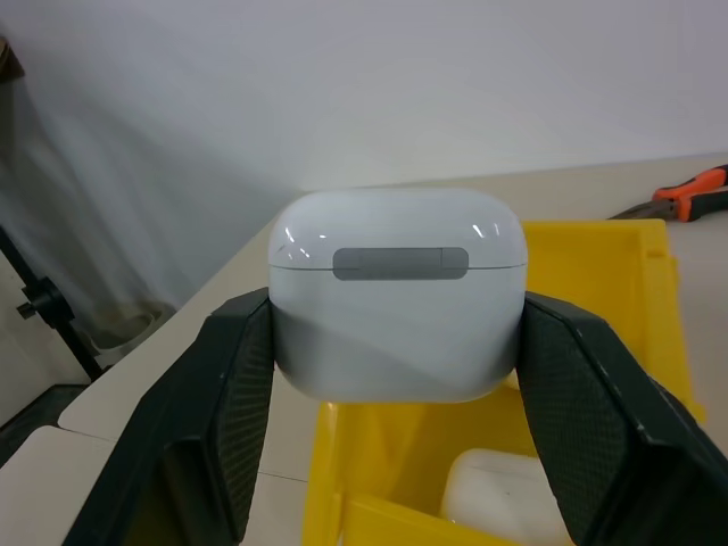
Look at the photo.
1. Before I pick it up, is the white case wider than 7 centimeters? Yes or no?
No.
